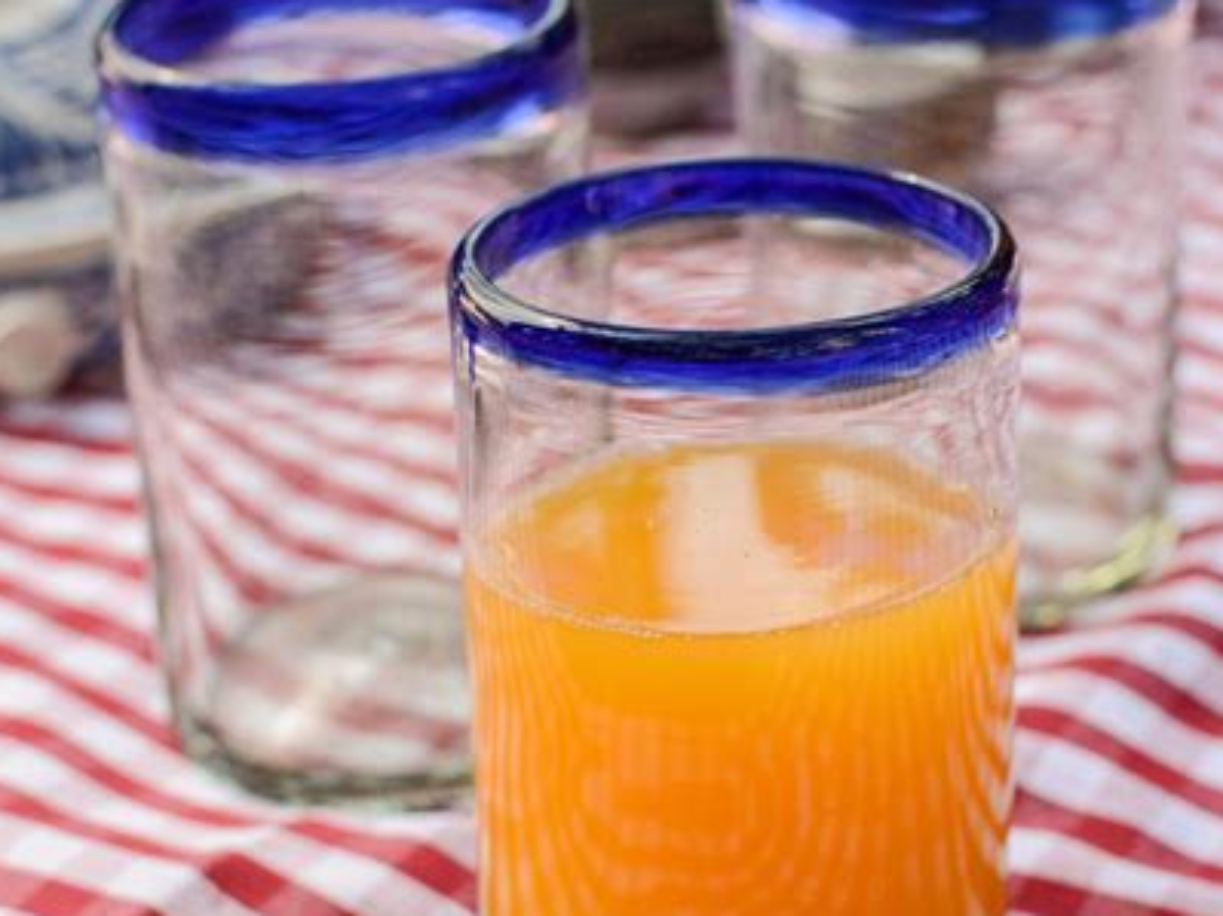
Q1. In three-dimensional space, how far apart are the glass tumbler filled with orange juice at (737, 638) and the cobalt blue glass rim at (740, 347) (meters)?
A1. 0.046

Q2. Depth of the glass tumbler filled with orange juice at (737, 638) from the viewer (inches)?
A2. 26.3

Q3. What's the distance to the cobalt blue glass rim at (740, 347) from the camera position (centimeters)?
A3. 65.0

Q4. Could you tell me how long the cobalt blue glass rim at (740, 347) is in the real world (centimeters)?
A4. 8.2

